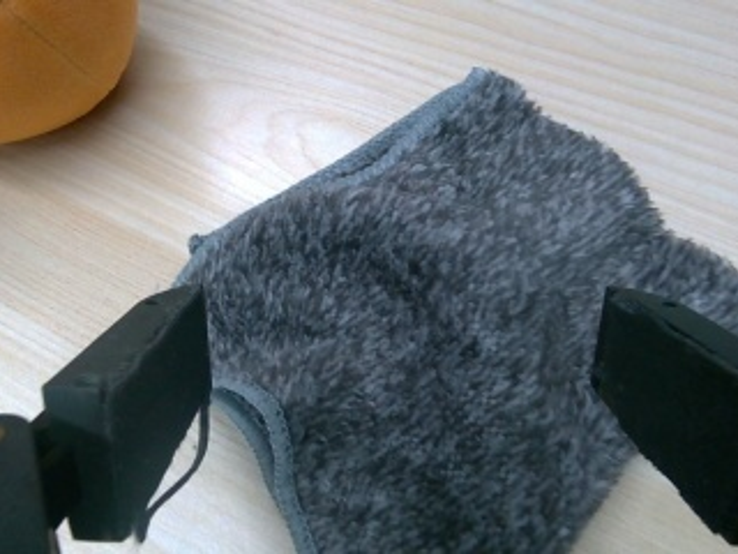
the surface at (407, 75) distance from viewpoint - 21.3 cm
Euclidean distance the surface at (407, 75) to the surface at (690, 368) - 17.4 cm
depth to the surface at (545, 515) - 12.5 cm
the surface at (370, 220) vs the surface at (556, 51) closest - the surface at (370, 220)
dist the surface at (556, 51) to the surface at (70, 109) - 19.9 cm
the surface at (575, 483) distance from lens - 13.0 cm
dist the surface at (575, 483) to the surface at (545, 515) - 1.2 cm
